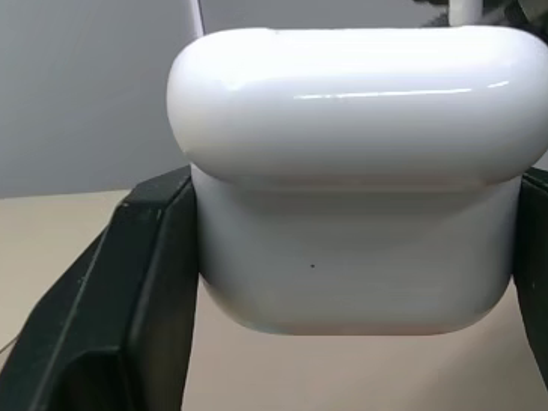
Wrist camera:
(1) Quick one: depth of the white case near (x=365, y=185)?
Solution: 7.6 centimetres
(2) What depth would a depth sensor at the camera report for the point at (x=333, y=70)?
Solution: 6.9 centimetres
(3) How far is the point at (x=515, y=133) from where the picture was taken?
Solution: 6.8 centimetres
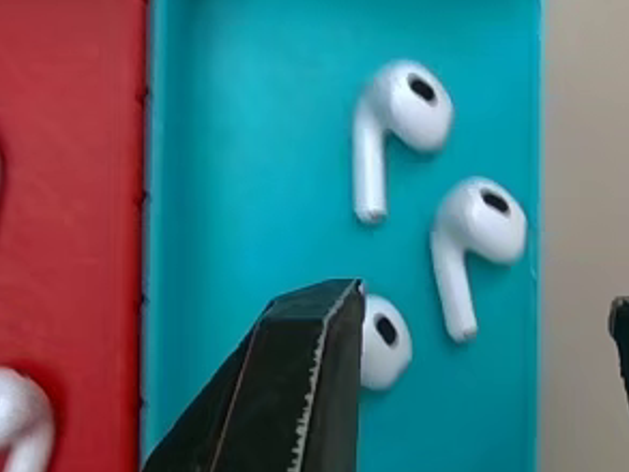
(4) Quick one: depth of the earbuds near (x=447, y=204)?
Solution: 16.6 centimetres
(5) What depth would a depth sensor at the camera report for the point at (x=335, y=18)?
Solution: 17.1 centimetres
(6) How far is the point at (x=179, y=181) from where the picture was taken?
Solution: 15.9 centimetres
